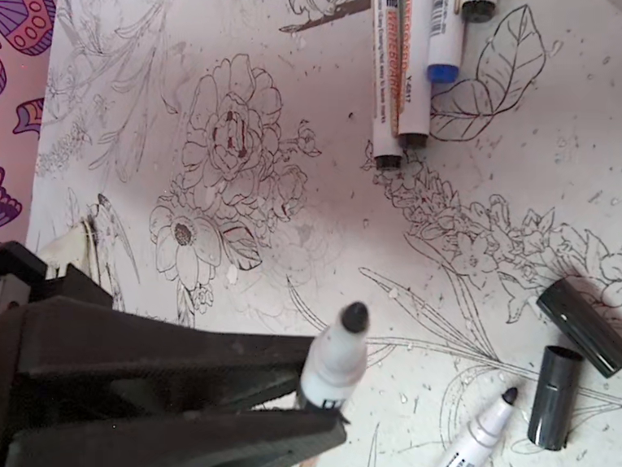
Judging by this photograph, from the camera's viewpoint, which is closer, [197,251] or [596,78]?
[596,78]

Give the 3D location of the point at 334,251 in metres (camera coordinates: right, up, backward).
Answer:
(0.013, -0.009, -0.297)

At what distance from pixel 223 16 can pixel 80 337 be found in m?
0.287

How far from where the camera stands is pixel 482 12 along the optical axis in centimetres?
23.1

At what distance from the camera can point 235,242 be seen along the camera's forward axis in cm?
36.0

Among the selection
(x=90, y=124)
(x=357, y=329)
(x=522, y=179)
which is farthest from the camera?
(x=90, y=124)

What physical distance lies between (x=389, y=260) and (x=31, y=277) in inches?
6.37

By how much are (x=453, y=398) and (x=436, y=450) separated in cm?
2.5

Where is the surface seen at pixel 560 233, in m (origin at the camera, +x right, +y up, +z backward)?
(0.097, 0.000, -0.214)

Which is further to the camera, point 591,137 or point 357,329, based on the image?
point 591,137

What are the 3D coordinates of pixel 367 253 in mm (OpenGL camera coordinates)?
(28, -9, -281)

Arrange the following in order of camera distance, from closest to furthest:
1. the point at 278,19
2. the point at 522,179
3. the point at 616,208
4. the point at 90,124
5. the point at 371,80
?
the point at 616,208 → the point at 522,179 → the point at 371,80 → the point at 278,19 → the point at 90,124

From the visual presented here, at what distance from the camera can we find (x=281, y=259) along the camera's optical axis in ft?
1.074

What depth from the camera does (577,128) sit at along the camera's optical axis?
0.210 metres

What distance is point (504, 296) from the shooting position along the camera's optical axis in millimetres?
230

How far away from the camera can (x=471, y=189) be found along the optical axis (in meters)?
0.241

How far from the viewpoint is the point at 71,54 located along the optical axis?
0.562 m

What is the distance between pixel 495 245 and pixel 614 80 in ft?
0.240

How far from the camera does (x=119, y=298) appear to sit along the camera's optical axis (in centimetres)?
47.2

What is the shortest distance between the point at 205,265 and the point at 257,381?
0.781ft

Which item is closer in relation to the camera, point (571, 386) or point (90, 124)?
point (571, 386)

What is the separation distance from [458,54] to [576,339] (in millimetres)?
120

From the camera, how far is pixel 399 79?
10.22 inches
